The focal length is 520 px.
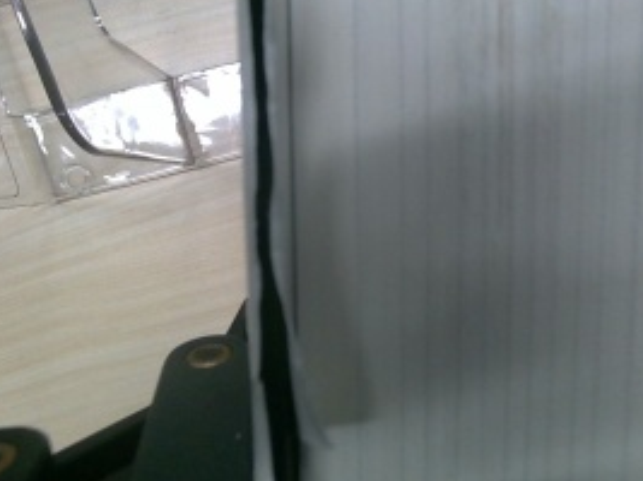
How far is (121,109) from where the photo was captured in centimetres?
27.6

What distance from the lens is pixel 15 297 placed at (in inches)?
11.46

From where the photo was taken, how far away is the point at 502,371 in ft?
0.187

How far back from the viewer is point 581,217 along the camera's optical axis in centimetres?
5.4

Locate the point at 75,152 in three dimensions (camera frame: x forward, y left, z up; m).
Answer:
(0.280, 0.125, 0.045)

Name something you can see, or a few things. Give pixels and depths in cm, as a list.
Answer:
- stand [97, 99]: 27.6 cm
- book [506, 234]: 5.5 cm

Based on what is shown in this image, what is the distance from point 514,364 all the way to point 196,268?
0.808 feet

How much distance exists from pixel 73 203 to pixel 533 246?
27.4cm

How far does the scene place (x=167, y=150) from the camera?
27.9 centimetres

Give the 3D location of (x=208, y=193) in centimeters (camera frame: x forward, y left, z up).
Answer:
(28.1, 5.8, 2.5)

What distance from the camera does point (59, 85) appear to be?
10.81 inches

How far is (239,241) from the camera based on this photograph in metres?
0.284

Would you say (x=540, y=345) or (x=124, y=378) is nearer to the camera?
(x=540, y=345)

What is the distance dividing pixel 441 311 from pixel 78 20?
0.279 metres

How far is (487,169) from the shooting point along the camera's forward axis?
0.054 metres

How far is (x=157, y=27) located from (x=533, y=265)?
0.867 feet

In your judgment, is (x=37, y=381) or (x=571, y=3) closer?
(x=571, y=3)
